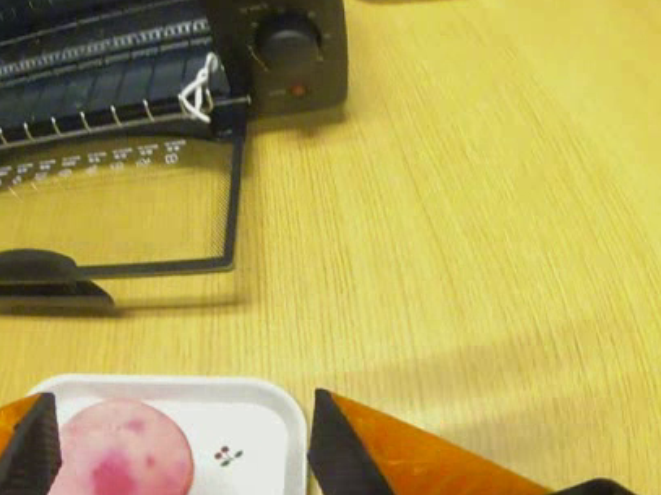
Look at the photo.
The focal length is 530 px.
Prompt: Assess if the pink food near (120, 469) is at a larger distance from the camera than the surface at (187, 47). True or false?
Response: False

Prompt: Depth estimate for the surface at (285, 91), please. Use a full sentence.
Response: The z-distance from the camera to the surface at (285, 91) is 0.323 m.

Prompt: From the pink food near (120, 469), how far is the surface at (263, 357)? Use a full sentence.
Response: The pink food near (120, 469) and the surface at (263, 357) sit about 0.096 m from each other.

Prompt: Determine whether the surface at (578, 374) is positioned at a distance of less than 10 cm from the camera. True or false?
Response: False

